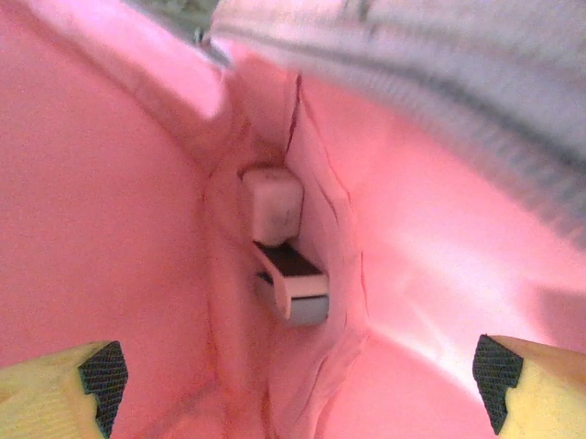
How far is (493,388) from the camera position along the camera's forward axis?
0.087m

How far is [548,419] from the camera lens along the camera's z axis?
0.226ft

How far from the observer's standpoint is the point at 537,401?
7.2 centimetres

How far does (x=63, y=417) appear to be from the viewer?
0.071 m

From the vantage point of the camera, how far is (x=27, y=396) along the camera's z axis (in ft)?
0.214

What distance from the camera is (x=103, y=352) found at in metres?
0.085

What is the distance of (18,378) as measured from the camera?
2.85 inches
